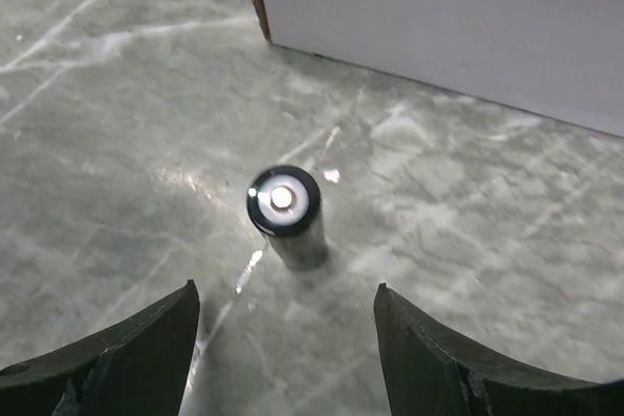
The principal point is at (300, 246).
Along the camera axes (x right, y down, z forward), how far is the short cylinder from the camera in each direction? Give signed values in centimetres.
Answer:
[-0.4, -1.2, 9.7]
